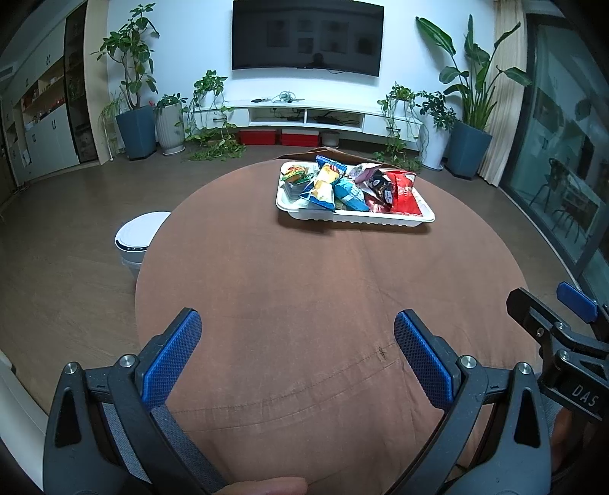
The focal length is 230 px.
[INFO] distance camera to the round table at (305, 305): 24.9 centimetres
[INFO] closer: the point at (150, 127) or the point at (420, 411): The point at (420, 411)
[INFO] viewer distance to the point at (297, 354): 20.6 centimetres
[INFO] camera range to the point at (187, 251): 30.2 centimetres
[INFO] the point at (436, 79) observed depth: 149.5 centimetres
